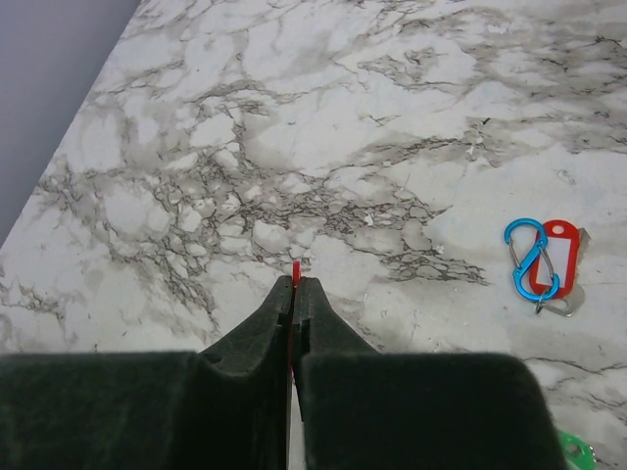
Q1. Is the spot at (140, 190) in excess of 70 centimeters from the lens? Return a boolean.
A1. False

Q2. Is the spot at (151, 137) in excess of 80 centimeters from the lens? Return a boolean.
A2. False

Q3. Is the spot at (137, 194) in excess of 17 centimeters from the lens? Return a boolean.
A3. True

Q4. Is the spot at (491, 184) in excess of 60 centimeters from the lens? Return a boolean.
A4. False

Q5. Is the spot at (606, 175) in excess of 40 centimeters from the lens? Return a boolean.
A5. False

